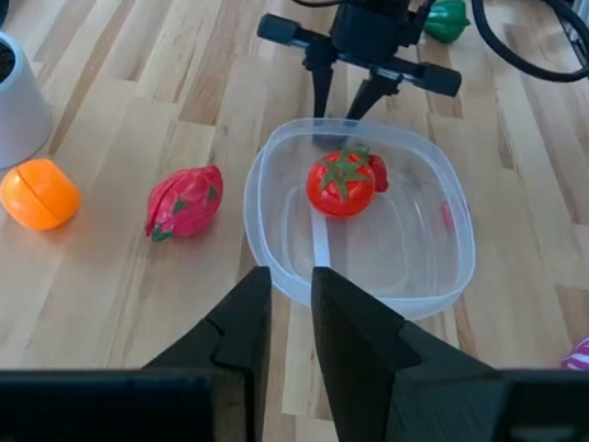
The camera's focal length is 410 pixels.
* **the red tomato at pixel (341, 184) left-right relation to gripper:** right
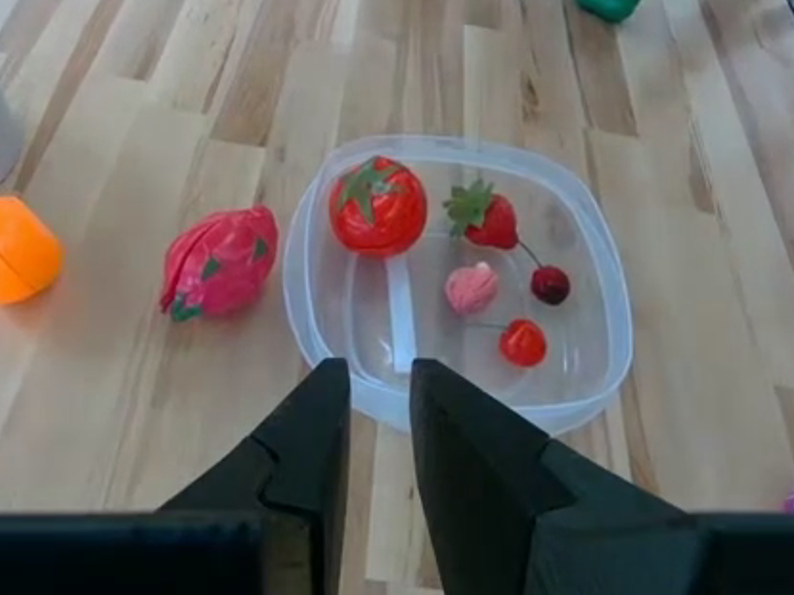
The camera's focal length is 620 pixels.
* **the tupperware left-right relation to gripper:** right
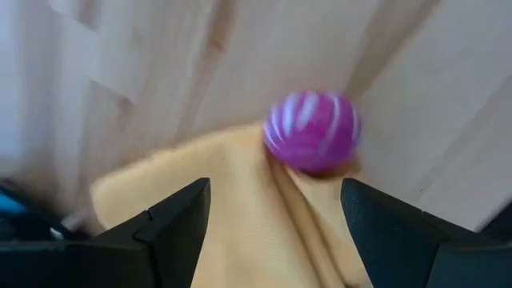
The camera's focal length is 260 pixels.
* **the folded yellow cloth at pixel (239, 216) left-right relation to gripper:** left
